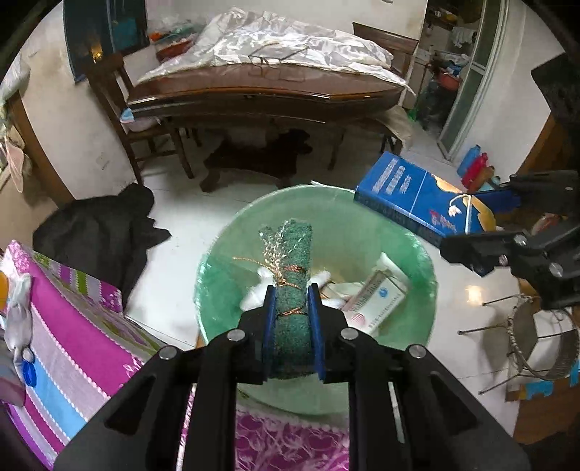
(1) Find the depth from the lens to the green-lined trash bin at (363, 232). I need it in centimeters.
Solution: about 29.2 centimeters
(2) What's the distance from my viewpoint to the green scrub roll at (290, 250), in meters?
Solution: about 0.128 meters
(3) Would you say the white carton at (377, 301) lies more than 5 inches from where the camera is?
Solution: yes
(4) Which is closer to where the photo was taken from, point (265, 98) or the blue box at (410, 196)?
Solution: the blue box at (410, 196)
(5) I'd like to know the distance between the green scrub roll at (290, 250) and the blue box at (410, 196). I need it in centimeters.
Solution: about 8.1 centimeters
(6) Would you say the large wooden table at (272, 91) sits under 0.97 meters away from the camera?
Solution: yes
